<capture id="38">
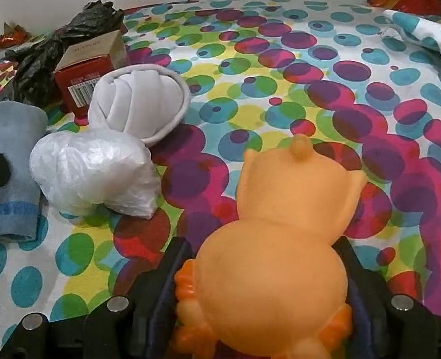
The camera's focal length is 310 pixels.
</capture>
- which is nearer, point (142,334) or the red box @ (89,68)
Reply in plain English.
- Closer: point (142,334)
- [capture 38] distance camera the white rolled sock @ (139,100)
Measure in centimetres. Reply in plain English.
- Roughly 14.9 centimetres.
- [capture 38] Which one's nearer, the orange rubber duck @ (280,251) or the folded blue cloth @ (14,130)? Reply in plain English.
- Going with the orange rubber duck.
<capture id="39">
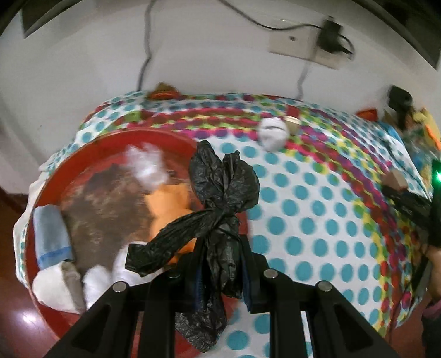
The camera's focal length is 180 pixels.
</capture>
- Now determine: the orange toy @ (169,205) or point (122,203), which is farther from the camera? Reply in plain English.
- Point (122,203) is the more distant one.
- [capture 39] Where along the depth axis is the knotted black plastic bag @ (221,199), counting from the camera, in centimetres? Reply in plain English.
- Roughly 10.2 centimetres.
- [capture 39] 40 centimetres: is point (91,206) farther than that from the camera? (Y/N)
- N
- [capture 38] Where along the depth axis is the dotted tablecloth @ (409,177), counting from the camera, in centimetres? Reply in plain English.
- It's 13.1 centimetres away.
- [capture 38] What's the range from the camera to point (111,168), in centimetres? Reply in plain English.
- I'd say 12.8 centimetres.
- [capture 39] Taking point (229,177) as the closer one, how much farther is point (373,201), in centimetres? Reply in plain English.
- Around 11.7 centimetres, I think.
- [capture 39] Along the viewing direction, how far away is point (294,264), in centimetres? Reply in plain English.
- 17.7 centimetres from the camera.
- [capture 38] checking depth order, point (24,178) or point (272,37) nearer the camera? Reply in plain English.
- Point (24,178) is closer to the camera.
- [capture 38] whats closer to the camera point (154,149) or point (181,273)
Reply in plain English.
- Point (181,273) is the nearer one.
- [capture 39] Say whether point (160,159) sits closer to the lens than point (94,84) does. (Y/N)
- Y
